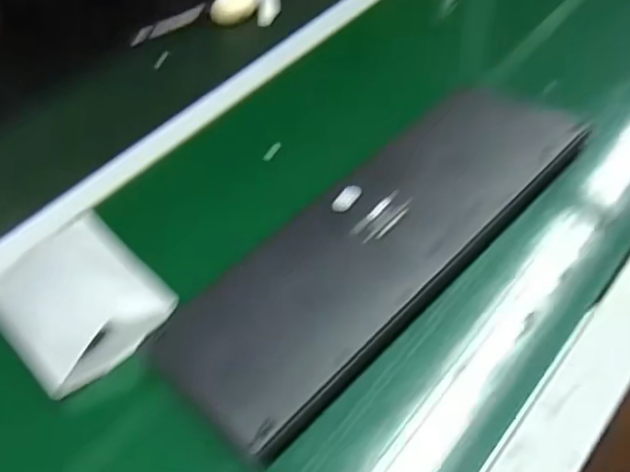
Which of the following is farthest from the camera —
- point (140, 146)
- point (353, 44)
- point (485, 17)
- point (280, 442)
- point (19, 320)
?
point (485, 17)

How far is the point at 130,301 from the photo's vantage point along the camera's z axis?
46.3 centimetres

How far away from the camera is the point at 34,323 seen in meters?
0.457

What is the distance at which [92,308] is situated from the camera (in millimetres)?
461

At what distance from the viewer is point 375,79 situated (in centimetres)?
95.3

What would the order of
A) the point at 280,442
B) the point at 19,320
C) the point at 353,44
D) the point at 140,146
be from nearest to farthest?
the point at 280,442 < the point at 19,320 < the point at 140,146 < the point at 353,44

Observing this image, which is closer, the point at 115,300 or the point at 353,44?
the point at 115,300

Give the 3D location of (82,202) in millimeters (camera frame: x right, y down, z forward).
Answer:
(-225, -33, 564)

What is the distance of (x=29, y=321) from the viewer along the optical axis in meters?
0.458

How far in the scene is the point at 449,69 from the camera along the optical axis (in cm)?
119.2

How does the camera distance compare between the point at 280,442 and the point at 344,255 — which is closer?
the point at 280,442

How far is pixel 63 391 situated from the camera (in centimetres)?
41.7

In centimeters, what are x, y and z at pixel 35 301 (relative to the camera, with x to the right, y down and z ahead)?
(-23.1, 5.4, 47.3)

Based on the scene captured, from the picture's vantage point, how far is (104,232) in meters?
0.529

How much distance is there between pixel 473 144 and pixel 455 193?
62 millimetres

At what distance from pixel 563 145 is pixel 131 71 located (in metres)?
0.486

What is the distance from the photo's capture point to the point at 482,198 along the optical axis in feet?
1.792

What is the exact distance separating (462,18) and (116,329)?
94.6 centimetres

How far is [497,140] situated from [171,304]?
0.332m

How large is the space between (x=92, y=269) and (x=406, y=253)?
0.262 metres

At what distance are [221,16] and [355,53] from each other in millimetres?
241

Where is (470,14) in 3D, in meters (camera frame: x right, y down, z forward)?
(0.275, -0.399, 1.150)
